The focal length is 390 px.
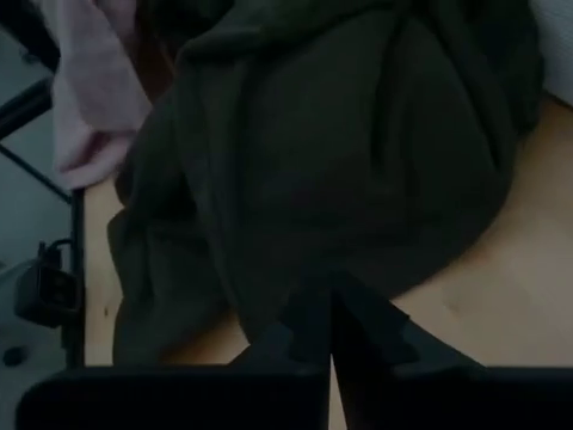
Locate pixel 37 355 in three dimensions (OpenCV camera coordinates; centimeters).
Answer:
(-91.1, 51.3, 141.8)

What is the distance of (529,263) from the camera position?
24.7 centimetres

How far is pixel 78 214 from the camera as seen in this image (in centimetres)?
46.6

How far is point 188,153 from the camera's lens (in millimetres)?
290

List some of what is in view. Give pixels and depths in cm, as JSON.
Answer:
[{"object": "green cloth", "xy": [324, 155], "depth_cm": 24.9}]

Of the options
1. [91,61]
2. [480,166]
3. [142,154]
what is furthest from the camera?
[91,61]

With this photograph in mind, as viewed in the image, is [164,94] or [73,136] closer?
[164,94]

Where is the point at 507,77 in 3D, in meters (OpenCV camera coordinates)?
(0.145, -0.090, 0.250)

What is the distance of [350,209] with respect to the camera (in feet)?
0.835

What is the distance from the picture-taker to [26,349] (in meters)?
1.451

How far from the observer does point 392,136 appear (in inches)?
9.62

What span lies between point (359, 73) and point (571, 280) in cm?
18.4

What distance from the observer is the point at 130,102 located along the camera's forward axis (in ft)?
1.456

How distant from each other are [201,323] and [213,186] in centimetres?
10.6

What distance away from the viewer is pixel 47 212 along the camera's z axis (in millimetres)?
1879

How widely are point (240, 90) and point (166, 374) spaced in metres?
0.267

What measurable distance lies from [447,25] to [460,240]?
144 millimetres

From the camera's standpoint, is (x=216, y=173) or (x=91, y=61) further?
(x=91, y=61)
